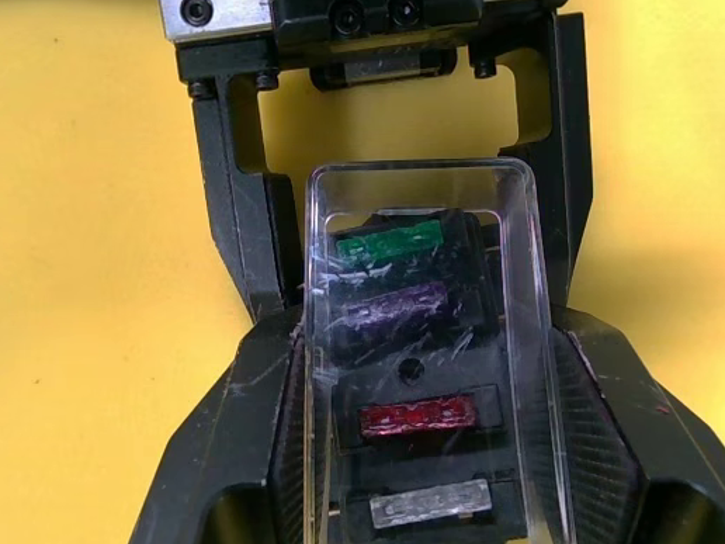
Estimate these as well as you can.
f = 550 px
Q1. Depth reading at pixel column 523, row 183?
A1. 98 mm or so.

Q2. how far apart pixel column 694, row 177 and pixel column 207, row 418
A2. 125 mm

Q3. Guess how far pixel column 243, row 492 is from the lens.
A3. It's roughly 59 mm from the lens.

